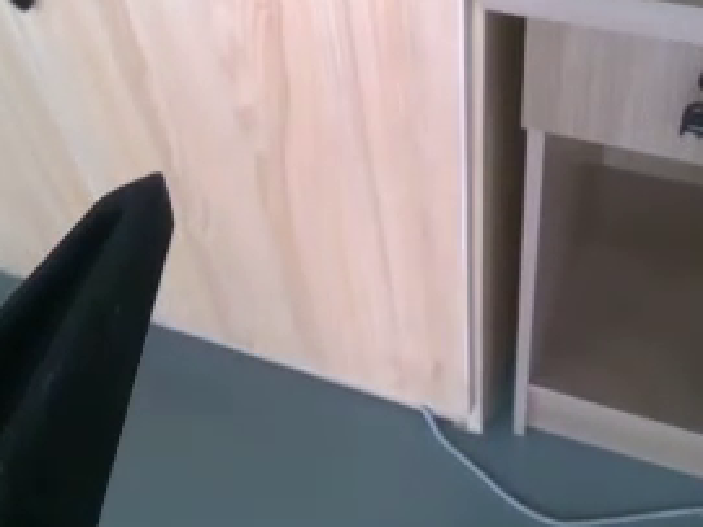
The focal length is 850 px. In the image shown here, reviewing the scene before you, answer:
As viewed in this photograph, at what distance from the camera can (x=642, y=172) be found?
3.597ft

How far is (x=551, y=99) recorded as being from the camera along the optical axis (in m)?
0.60

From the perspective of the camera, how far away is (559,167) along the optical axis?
0.73m

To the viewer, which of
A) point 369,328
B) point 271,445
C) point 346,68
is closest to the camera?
point 346,68

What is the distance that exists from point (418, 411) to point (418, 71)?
21.76 inches

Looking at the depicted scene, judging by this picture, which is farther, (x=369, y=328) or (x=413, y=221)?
(x=369, y=328)

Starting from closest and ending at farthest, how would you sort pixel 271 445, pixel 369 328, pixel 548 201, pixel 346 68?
pixel 346 68
pixel 548 201
pixel 369 328
pixel 271 445

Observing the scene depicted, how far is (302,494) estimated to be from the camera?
3.338 feet

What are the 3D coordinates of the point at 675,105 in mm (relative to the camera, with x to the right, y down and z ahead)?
(223, -107, 560)

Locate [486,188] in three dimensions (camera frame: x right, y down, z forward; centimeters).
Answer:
(11.6, -6.1, 69.9)

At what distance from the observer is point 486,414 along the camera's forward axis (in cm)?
100.0

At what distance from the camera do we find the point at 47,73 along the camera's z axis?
0.78m

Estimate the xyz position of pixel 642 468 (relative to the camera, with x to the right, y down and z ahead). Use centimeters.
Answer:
(35.0, 24.6, 99.8)

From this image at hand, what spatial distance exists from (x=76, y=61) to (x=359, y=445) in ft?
1.82

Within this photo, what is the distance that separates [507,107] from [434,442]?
0.51 metres

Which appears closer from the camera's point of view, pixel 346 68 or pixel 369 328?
pixel 346 68

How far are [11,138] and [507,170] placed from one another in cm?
51.1

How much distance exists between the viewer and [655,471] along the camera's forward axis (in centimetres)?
99.4

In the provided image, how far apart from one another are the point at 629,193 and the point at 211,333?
0.56m

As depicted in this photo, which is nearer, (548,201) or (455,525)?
(548,201)

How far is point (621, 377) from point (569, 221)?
0.657 feet

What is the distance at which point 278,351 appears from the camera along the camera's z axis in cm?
101.9

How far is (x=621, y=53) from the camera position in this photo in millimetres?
547
